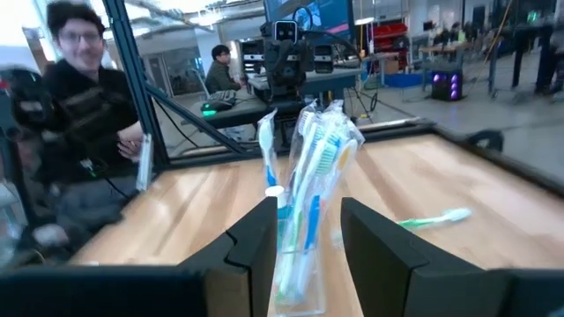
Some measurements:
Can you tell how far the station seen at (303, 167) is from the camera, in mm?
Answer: 247 mm
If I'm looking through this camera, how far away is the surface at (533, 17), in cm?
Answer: 392.0 cm
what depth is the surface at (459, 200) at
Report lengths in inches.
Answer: 17.0 in
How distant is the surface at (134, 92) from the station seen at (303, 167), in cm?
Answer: 60.2 cm
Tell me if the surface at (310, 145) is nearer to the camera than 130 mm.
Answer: no
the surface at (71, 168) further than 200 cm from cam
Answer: no
